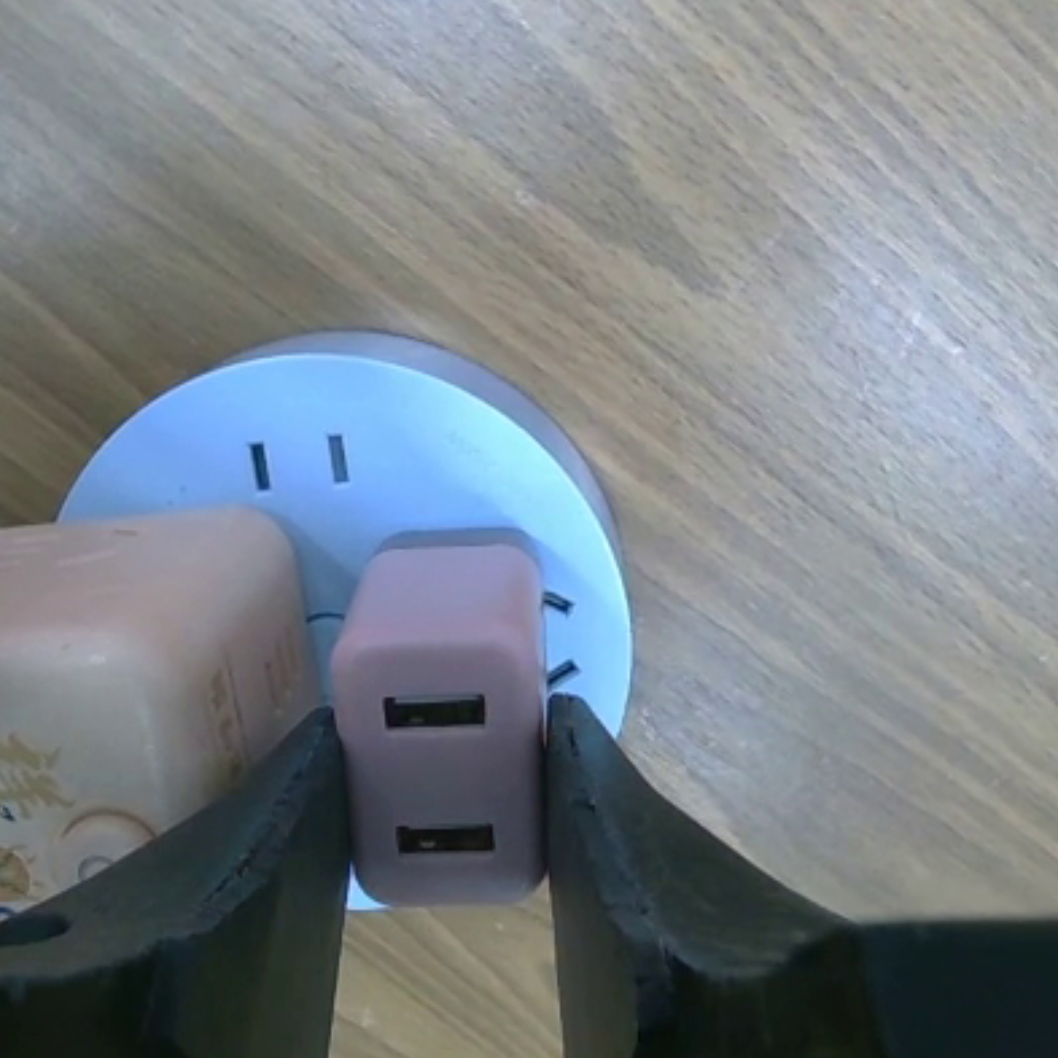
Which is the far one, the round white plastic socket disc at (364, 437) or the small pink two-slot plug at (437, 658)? Probably the round white plastic socket disc.
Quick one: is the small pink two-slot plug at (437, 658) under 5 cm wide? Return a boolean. true
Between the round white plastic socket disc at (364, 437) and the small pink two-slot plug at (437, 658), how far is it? 52 mm or so.
